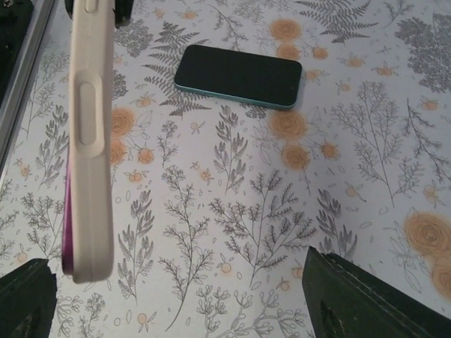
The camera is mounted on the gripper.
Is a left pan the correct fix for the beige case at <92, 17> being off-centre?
yes
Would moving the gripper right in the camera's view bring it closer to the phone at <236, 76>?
yes
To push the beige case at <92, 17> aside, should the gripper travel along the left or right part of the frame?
left
